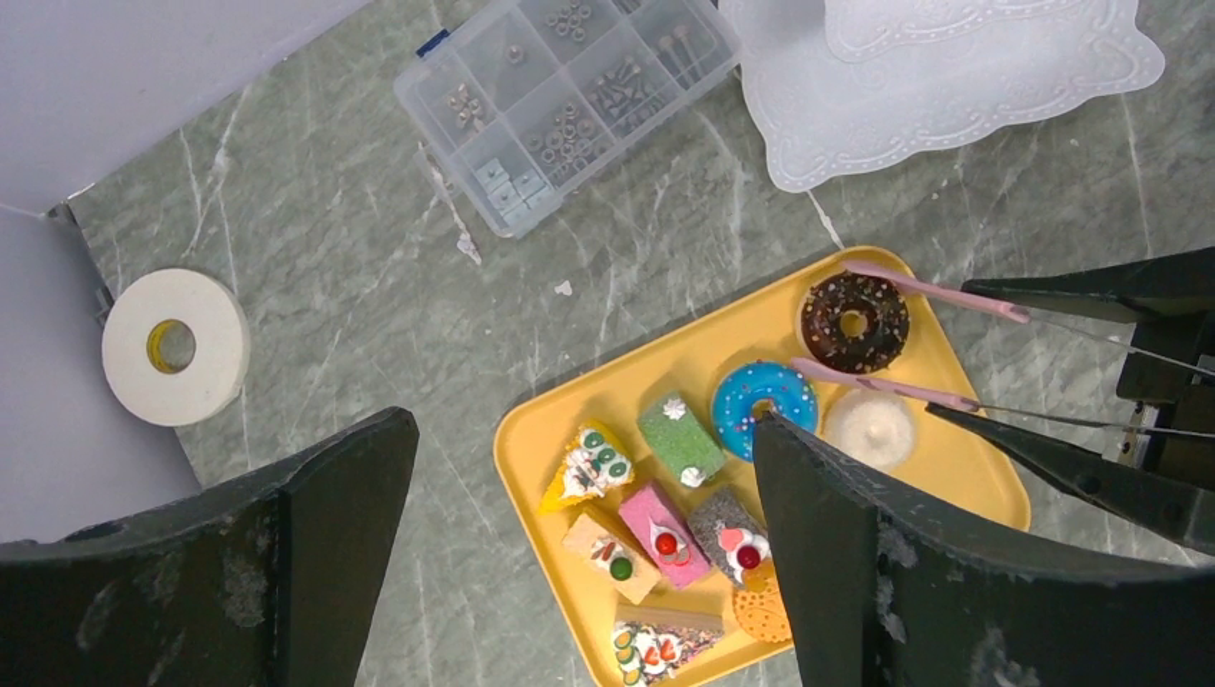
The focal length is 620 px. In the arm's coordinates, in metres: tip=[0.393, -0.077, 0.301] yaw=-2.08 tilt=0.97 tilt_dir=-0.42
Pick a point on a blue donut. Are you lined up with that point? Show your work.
Blue donut: pixel (770, 382)
Going straight down, the gripper lands at: (649, 406)
Gap right in the image ≈ 0.077 m
Gap up in the image ≈ 0.016 m
Image right, in the arm's axes = (cos(yaw), sin(yaw)) = (cos(-2.08), sin(-2.08)) = (-0.487, -0.873)
Image up, in the arm's axes = (-sin(yaw), cos(yaw)) = (0.873, -0.487)
Move = gap right · image right + gap up · image up = 0.077 · (-0.487, -0.873) + 0.016 · (0.873, -0.487) = (-0.024, -0.075) m
Target = tip + move = (0.393, -0.077) + (-0.024, -0.075) = (0.369, -0.152) m
Distance to move = √((-0.024)² + (-0.075)²) = 0.079 m
Lined up (within 0.02 m)? 0.079 ≥ 0.02, so no
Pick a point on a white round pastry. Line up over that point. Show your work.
White round pastry: pixel (871, 422)
Going straight down, the gripper lands at: (649, 406)
Gap right in the image ≈ 0.139 m
Gap up in the image ≈ -0.009 m
Image right, in the arm's axes = (cos(yaw), sin(yaw)) = (cos(-2.08), sin(-2.08)) = (-0.487, -0.873)
Image up, in the arm's axes = (-sin(yaw), cos(yaw)) = (0.873, -0.487)
Move = gap right · image right + gap up · image up = 0.139 · (-0.487, -0.873) + (-0.009) · (0.873, -0.487) = (-0.076, -0.117) m
Target = tip + move = (0.393, -0.077) + (-0.076, -0.117) = (0.317, -0.194) m
Distance to move = √((-0.076)² + (-0.117)²) = 0.140 m
Already lined up (within 0.02 m)? 0.140 ≥ 0.02, so no
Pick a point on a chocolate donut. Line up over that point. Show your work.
Chocolate donut: pixel (858, 299)
Going straight down, the gripper lands at: (649, 406)
Gap right in the image ≈ 0.133 m
Gap up in the image ≈ 0.068 m
Image right, in the arm's axes = (cos(yaw), sin(yaw)) = (cos(-2.08), sin(-2.08)) = (-0.487, -0.873)
Image up, in the arm's axes = (-sin(yaw), cos(yaw)) = (0.873, -0.487)
Move = gap right · image right + gap up · image up = 0.133 · (-0.487, -0.873) + 0.068 · (0.873, -0.487) = (-0.005, -0.149) m
Target = tip + move = (0.393, -0.077) + (-0.005, -0.149) = (0.388, -0.226) m
Distance to move = √((-0.005)² + (-0.149)²) = 0.149 m
Already lined up (within 0.02 m)? 0.149 ≥ 0.02, so no
